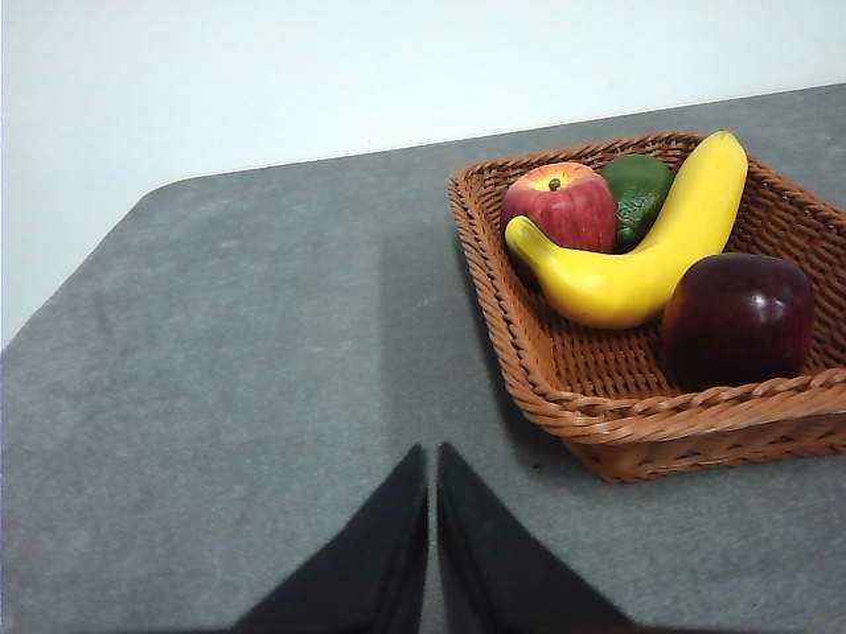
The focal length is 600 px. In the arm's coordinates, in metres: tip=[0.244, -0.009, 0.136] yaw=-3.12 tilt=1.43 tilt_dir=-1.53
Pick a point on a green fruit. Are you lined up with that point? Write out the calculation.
Green fruit: pixel (639, 178)
Where the gripper would land if it went straight down: below the image
Error right in the image ≈ 0.125 m
Error up in the image ≈ 0.282 m
Image right, in the arm's axes = (cos(yaw), sin(yaw)) = (cos(-3.12), sin(-3.12)) = (-1.000, -0.022)
Image up, in the arm's axes = (-sin(yaw), cos(yaw)) = (0.022, -1.000)
Move = error right * image right + error up * image up = 0.125 * (-1.000, -0.022) + 0.282 * (0.022, -1.000) = (-0.119, -0.285) m
New position = tip + move = (0.244, -0.009) + (-0.119, -0.285) = (0.125, -0.294) m
Distance to move = sqrt((-0.119)^2 + (-0.285)^2) = 0.309 m
Lined up (within 0.02 m)? 0.309 >= 0.02, so no
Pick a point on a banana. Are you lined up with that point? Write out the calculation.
Banana: pixel (598, 289)
Where the gripper would land if it went straight down: below the image
Error right in the image ≈ 0.074 m
Error up in the image ≈ 0.174 m
Image right, in the arm's axes = (cos(yaw), sin(yaw)) = (cos(-3.12), sin(-3.12)) = (-1.000, -0.022)
Image up, in the arm's axes = (-sin(yaw), cos(yaw)) = (0.022, -1.000)
Move = error right * image right + error up * image up = 0.074 * (-1.000, -0.022) + 0.174 * (0.022, -1.000) = (-0.070, -0.176) m
New position = tip + move = (0.244, -0.009) + (-0.070, -0.176) = (0.174, -0.185) m
Distance to move = sqrt((-0.070)^2 + (-0.176)^2) = 0.189 m
Lined up (within 0.02 m)? 0.189 >= 0.02, so no
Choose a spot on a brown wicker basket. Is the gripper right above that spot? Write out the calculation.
Brown wicker basket: pixel (595, 386)
Where the gripper would land if it went straight down: below the image
Error right in the image ≈ 0.066 m
Error up in the image ≈ 0.150 m
Image right, in the arm's axes = (cos(yaw), sin(yaw)) = (cos(-3.12), sin(-3.12)) = (-1.000, -0.022)
Image up, in the arm's axes = (-sin(yaw), cos(yaw)) = (0.022, -1.000)
Move = error right * image right + error up * image up = 0.066 * (-1.000, -0.022) + 0.150 * (0.022, -1.000) = (-0.063, -0.151) m
New position = tip + move = (0.244, -0.009) + (-0.063, -0.151) = (0.181, -0.160) m
Distance to move = sqrt((-0.063)^2 + (-0.151)^2) = 0.164 m
Lined up (within 0.02 m)? 0.164 >= 0.02, so no
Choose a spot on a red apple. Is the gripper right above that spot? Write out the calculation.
Red apple: pixel (738, 313)
Where the gripper would land if it went straight down: below the image
Error right in the image ≈ 0.119 m
Error up in the image ≈ 0.125 m
Image right, in the arm's axes = (cos(yaw), sin(yaw)) = (cos(-3.12), sin(-3.12)) = (-1.000, -0.022)
Image up, in the arm's axes = (-sin(yaw), cos(yaw)) = (0.022, -1.000)
Move = error right * image right + error up * image up = 0.119 * (-1.000, -0.022) + 0.125 * (0.022, -1.000) = (-0.116, -0.128) m
New position = tip + move = (0.244, -0.009) + (-0.116, -0.128) = (0.128, -0.137) m
Distance to move = sqrt((-0.116)^2 + (-0.128)^2) = 0.173 m
Lined up (within 0.02 m)? 0.173 >= 0.02, so no
